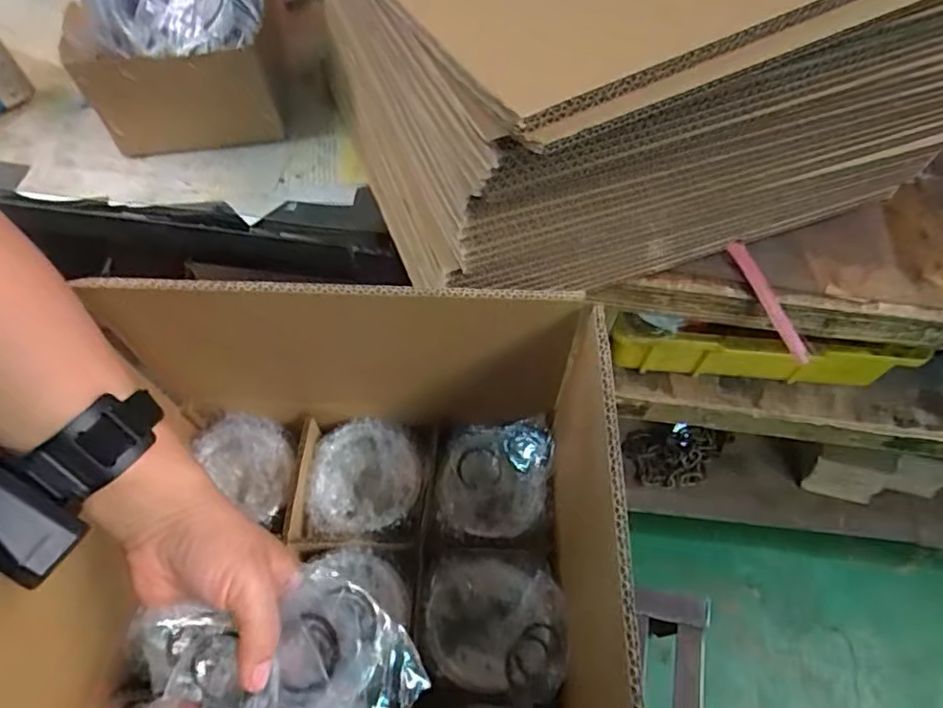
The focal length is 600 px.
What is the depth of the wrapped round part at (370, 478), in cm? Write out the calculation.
Opposite edges: (361, 418), (361, 537)
True size ≈ 10.9 cm
Apparent size = 537 - 418 = 119 px
Distance from the camera = focal length × true size / apparent size = 600 × 10.9 / 119 = 55.0 cm
